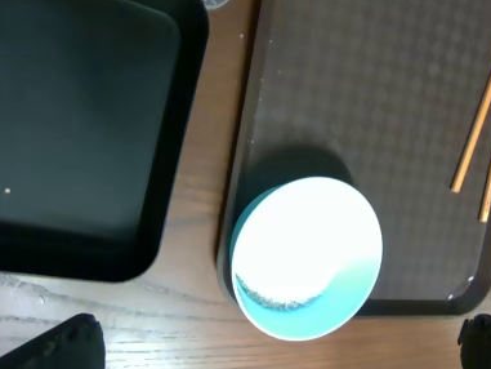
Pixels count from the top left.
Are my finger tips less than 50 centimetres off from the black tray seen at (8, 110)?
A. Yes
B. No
A
